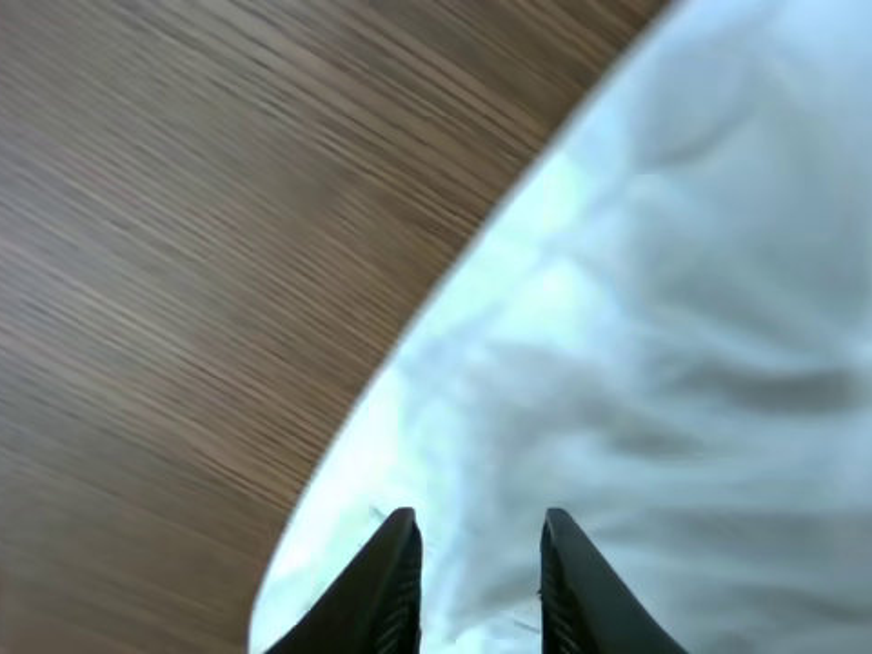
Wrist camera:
Seen from the wrist camera, the white fabric seen at column 729, row 356 is offset from the fingertips by 5.9 cm to the right.
Moving straight along its axis, the tool tip reaches the level of the white fabric seen at column 729, row 356 after 5.3 cm.
